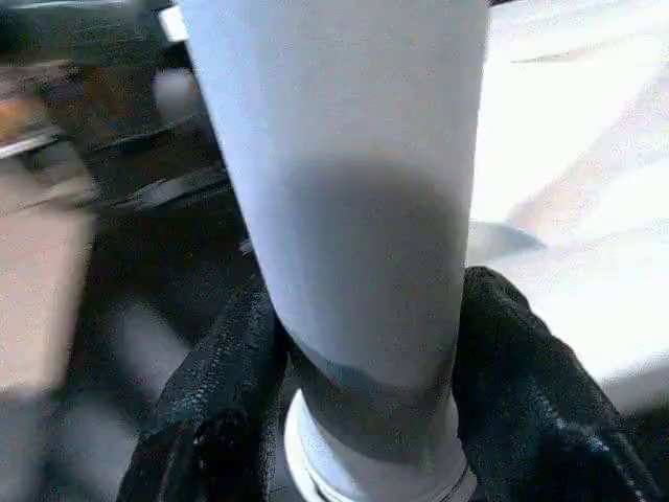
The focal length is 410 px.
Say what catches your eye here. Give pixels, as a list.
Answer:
- leg (345,198)

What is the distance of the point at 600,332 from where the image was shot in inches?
6.82
